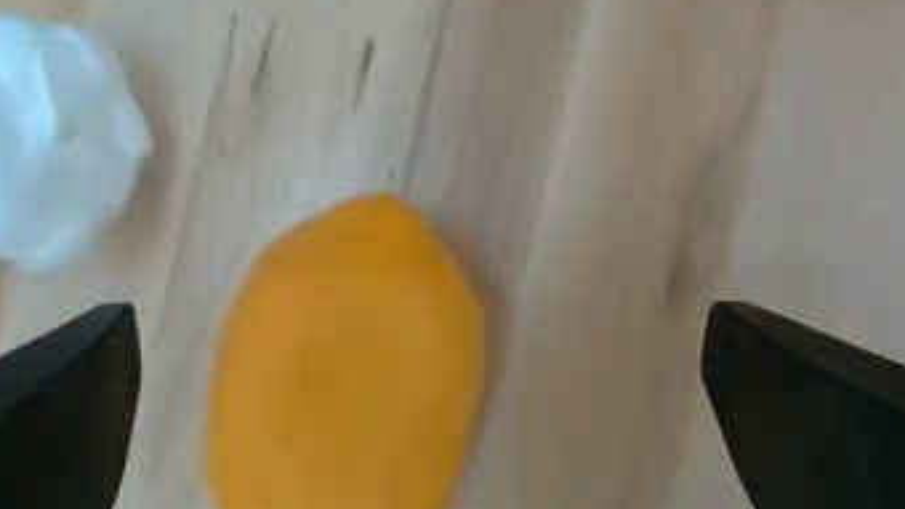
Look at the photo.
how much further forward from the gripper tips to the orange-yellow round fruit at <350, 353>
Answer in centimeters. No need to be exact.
About 5 cm

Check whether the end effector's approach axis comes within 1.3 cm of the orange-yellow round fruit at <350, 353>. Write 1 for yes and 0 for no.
0

